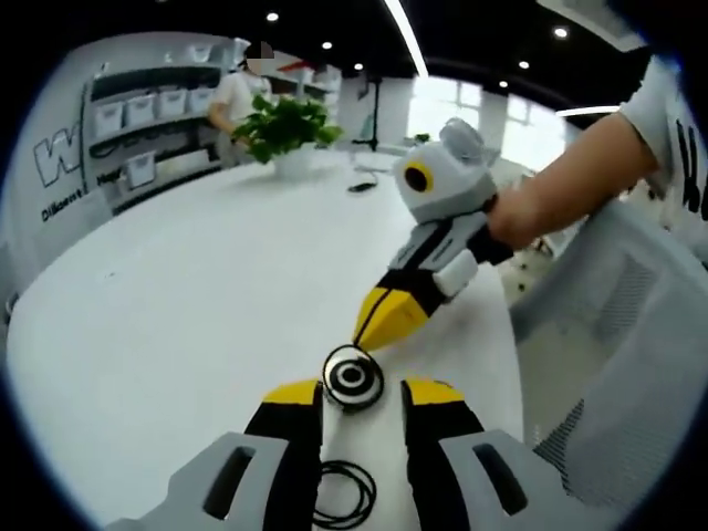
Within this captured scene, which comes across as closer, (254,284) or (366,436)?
(366,436)

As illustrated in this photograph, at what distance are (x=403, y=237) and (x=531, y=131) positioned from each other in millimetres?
5281

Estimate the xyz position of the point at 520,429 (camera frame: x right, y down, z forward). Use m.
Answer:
(0.127, 0.125, 0.120)

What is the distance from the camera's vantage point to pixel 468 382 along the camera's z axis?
165 mm

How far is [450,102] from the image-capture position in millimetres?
3611

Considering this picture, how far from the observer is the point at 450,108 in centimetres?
367.6

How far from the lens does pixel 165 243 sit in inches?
13.31

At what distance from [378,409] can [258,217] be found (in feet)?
1.382

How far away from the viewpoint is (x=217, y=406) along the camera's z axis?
0.432 ft

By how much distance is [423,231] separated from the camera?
212mm

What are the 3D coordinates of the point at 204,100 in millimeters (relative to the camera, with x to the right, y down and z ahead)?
(-1447, -1588, 1380)

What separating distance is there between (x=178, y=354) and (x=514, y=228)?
334mm

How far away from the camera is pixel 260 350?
0.603 ft

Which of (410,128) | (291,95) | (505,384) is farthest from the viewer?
(410,128)

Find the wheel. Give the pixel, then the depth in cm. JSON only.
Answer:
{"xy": [352, 379], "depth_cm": 14.9}

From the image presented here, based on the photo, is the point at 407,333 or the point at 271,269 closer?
the point at 407,333

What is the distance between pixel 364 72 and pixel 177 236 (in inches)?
96.61

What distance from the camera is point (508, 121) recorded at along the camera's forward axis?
10.961 ft
